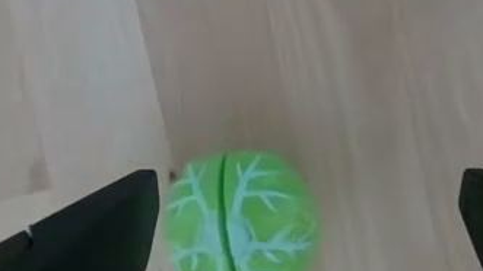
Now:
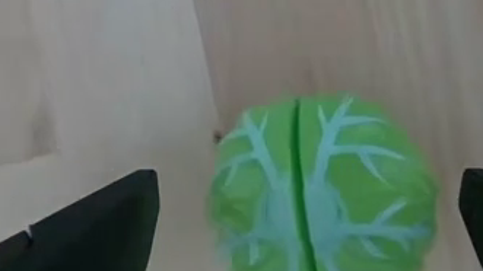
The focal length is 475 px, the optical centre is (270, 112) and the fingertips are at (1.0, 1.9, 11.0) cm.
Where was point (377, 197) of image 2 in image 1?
[273, 224]
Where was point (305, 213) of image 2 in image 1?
[227, 236]
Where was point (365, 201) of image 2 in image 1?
[266, 227]
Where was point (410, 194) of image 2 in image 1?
[294, 221]
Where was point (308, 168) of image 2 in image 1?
[229, 205]
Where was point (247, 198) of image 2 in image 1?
[189, 225]
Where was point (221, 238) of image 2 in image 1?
[172, 252]
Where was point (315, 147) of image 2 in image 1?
[234, 192]
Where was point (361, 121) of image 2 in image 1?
[263, 174]
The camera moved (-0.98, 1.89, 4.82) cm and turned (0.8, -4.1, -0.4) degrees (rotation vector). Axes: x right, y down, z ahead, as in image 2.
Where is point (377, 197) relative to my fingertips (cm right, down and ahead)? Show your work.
Match in image 1: (273, 224)
Lens distortion: small
Without the rotation = (273, 224) rotated by (-0.8, 4.1, 0.4) degrees = (306, 232)
Shift in x = 306 − 377 = -71 px
Pixels from centre = 306 − 270 = 36 px
Depth = (focal length × move right − pixels from centre × move ahead) / shift = (475 × (-0.98) − 36 × 4.82) / (-71) = (-465.5 − 173.52) / (-71) = -639.02 / (-71) = 9.0 cm
Right of the camera = (x − centre x) × depth / focal length = (377 − 270) × 9.0 / 475 = 2.0 cm
Down from the camera = (y − centre y) × depth / focal length = (197 − 112) × 9.0 / 475 = 1.6 cm
From the fingertips = (right, down, depth) − fingertips = (2.0, 1.6, 9.0) − (1.0, 1.9, 11.0) = (1.0, -0.3, -2.0) cm
If I closed now, would that point be between the fingertips? yes
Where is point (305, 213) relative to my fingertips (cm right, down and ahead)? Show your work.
Match in image 1: (227, 236)
Lens distortion: small
Without the rotation = (227, 236) rotated by (-0.8, 4.1, 0.4) degrees = (260, 242)
Shift in x = 260 − 305 = -45 px
Pixels from centre = 260 − 270 = -10 px
Depth = (focal length × move right − pixels from centre × move ahead) / shift = (475 × (-0.98) − (-10) × 4.82) / (-45) = (-465.5 − (-48.2)) / (-45) = -417.3 / (-45) = 9.3 cm
Right of the camera = (x − centre x) × depth / focal length = (305 − 270) × 9.3 / 475 = 0.7 cm
Down from the camera = (y − centre y) × depth / focal length = (213 − 112) × 9.3 / 475 = 2.0 cm
From the fingertips = (right, down, depth) − fingertips = (0.7, 2.0, 9.3) − (1.0, 1.9, 11.0) = (-0.3, 0.1, -1.7) cm
If I closed now, would that point be between the fingertips? yes
